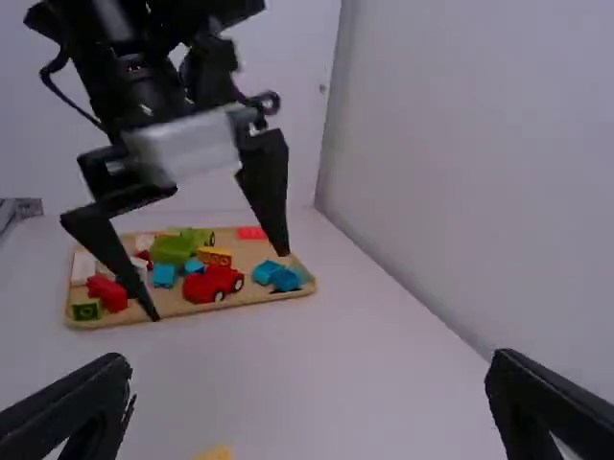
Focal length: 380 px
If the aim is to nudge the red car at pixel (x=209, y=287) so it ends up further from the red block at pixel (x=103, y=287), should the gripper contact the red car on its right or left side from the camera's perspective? left
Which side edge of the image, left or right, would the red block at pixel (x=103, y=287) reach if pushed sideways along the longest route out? right
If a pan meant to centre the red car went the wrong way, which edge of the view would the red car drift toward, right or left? left
